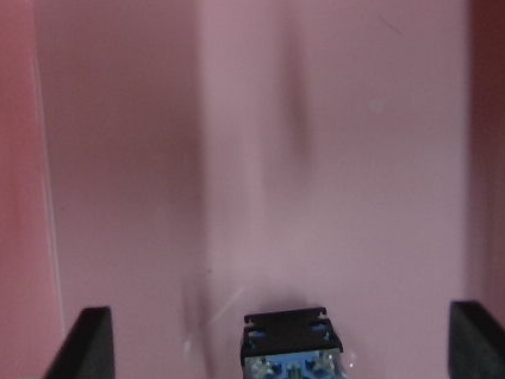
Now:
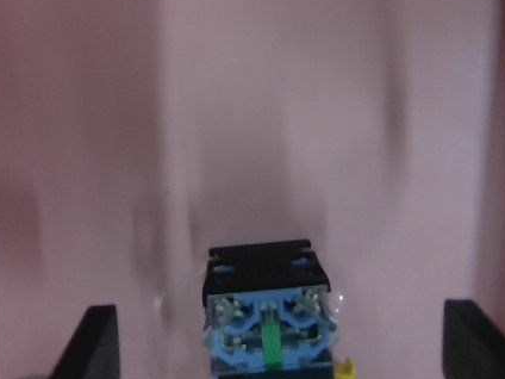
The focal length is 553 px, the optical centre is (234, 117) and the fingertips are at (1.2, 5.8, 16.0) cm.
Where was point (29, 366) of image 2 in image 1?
out of view
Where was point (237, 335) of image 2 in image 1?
out of view
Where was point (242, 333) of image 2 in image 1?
out of view
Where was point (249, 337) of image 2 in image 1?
out of view
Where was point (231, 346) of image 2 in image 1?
out of view
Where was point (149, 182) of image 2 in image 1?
[195, 261]
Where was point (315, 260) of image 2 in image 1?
[329, 326]
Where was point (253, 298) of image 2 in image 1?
[281, 359]
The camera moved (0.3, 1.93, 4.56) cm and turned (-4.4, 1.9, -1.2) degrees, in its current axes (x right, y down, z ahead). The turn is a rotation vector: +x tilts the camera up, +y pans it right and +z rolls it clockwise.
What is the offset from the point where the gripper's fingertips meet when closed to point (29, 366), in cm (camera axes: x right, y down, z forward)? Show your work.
Match in image 1: out of view, so can't triangulate
Depth by eye ~ 17.8 cm
Right of the camera = (x - centre x) * depth / focal length = (29 - 234) * 17.8 / 553 = -6.6 cm
Down from the camera = (y - centre y) * depth / focal length = (366 - 117) * 17.8 / 553 = 8.0 cm
From the fingertips = (right, down, depth) - fingertips = (-6.6, 8.0, 17.8) - (1.2, 5.8, 16.0) = (-7.8, 2.2, 1.8) cm
Between the fingers? no
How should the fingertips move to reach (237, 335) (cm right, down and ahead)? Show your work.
Match in image 1: out of view, so can't triangulate
Depth by eye ~ 14.9 cm
Right of the camera = (x - centre x) * depth / focal length = (237 - 234) * 14.9 / 553 = 0.1 cm
Down from the camera = (y - centre y) * depth / focal length = (335 - 117) * 14.9 / 553 = 5.9 cm
From the fingertips = (right, down, depth) - fingertips = (0.1, 5.9, 14.9) - (1.2, 5.8, 16.0) = (-1.1, 0.1, -1.1) cm
Between the fingers? yes
